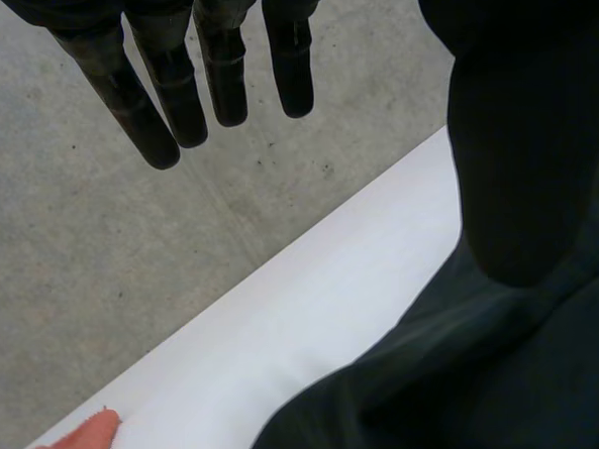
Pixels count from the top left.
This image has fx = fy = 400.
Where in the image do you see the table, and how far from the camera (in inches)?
(x=304, y=331), 16.1 inches
